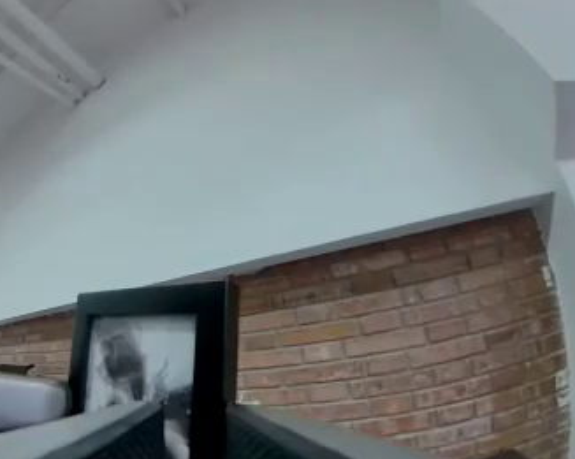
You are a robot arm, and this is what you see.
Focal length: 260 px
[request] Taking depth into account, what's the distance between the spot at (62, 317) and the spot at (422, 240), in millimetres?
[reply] ~1519 mm
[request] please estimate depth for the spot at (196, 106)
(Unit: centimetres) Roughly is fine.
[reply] ~99 cm
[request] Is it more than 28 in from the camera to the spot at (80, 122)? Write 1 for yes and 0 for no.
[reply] 1
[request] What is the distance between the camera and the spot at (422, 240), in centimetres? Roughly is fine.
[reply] ~81 cm
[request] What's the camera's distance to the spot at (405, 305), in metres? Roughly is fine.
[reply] ~0.75 m
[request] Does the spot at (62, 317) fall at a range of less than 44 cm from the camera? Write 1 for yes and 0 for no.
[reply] 0
